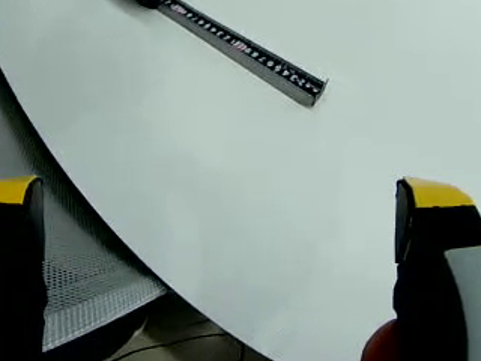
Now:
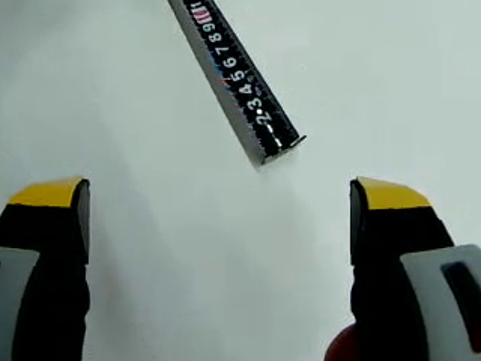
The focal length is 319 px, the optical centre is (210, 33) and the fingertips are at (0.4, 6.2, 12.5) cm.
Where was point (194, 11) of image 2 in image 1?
[236, 45]
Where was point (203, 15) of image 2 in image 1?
[241, 46]
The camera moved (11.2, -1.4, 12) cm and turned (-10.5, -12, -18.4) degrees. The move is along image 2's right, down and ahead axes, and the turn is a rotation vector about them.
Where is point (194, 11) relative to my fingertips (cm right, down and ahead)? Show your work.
In image 1: (236, 45)
Lens distortion: small
With the camera's turn undone = (236, 45) rotated by (10.5, 12, 18.4) degrees = (309, 5)
Disparity in x = 309 - 194 = 115 px
Pixels from centre = 309 - 210 = 99 px
Depth = (focal length * move right - pixels from centre * move ahead) / disparity = (319 * 11.2 - 99 * 12) / 115 = (3572.8 - 1188) / 115 = 2384.8 / 115 = 20.7 cm
Right of the camera = (x - centre x) * depth / focal length = (194 - 210) * 20.7 / 319 = -1.0 cm
Down from the camera = (y - centre y) * depth / focal length = (11 - 33) * 20.7 / 319 = -1.4 cm
Offset = (right, down, depth) - fingertips = (-1.0, -1.4, 20.7) - (0.4, 6.2, 12.5) = (-1.4, -7.6, 8.2) cm
Is that point where the fingertips would close? no
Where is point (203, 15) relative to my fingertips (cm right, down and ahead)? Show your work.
In image 1: (241, 46)
Lens distortion: small
With the camera's turn undone = (241, 46) rotated by (10.5, 12, 18.4) degrees = (314, 8)
Disparity in x = 314 - 203 = 111 px
Pixels from centre = 314 - 210 = 104 px
Depth = (focal length * move right - pixels from centre * move ahead) / disparity = (319 * 11.2 - 104 * 12) / 111 = (3572.8 - 1248) / 111 = 2324.8 / 111 = 20.9 cm
Right of the camera = (x - centre x) * depth / focal length = (203 - 210) * 20.9 / 319 = -0.5 cm
Down from the camera = (y - centre y) * depth / focal length = (15 - 33) * 20.9 / 319 = -1.2 cm
Offset = (right, down, depth) - fingertips = (-0.5, -1.2, 20.9) - (0.4, 6.2, 12.5) = (-0.9, -7.4, 8.4) cm
Is that point where the fingertips would close? no
